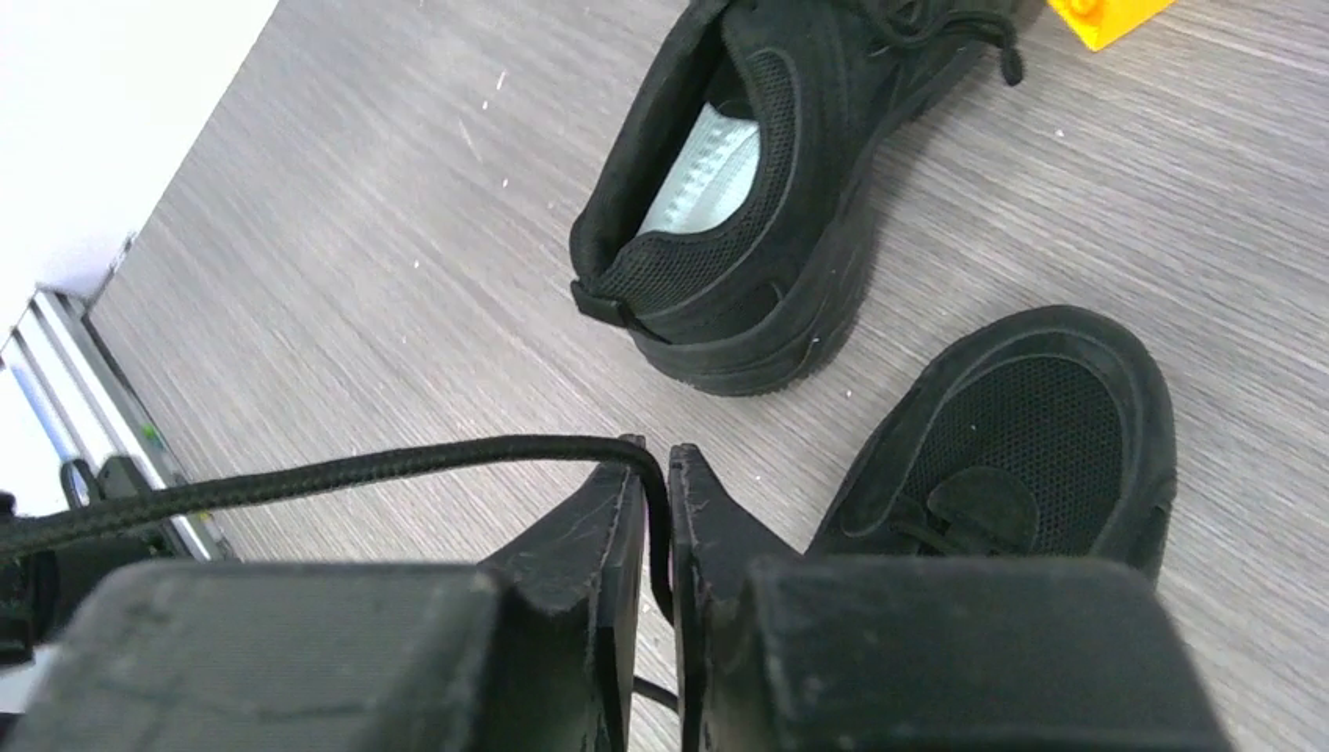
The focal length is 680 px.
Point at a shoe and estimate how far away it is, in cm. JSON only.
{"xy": [721, 243], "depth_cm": 21.2}
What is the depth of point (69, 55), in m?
0.488
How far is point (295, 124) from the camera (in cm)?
46.9
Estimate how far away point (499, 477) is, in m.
0.349
